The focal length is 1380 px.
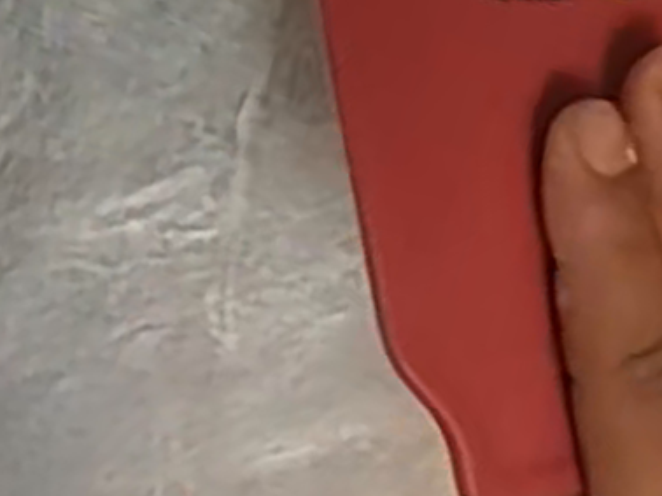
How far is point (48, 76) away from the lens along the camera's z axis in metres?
0.260

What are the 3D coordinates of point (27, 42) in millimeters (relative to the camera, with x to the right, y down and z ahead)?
(-56, -38, 253)

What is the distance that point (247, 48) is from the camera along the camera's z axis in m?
0.271

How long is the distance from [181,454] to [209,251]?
7.5cm

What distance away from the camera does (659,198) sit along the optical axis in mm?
238

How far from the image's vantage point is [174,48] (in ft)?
0.868

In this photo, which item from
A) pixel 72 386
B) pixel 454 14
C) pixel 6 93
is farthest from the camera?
pixel 72 386

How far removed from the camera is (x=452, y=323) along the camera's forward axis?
0.234 meters

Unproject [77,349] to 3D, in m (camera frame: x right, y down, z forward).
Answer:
(-0.058, 0.023, 0.316)

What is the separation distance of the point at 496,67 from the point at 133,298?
0.113 meters

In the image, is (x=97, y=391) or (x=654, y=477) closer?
(x=654, y=477)

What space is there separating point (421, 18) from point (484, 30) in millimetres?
13

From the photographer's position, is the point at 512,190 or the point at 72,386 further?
the point at 72,386

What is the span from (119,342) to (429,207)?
115 mm

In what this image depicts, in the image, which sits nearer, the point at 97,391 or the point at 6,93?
the point at 6,93

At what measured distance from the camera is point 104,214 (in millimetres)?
289

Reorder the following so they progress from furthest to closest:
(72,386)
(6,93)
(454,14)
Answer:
1. (72,386)
2. (6,93)
3. (454,14)

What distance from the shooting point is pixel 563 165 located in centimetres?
23.1

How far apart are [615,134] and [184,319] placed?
12.8 centimetres

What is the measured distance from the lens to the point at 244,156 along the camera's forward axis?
11.44 inches

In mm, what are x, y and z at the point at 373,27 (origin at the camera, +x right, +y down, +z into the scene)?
(7, -36, 221)

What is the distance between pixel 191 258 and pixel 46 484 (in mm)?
82

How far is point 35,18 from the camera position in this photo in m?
0.250
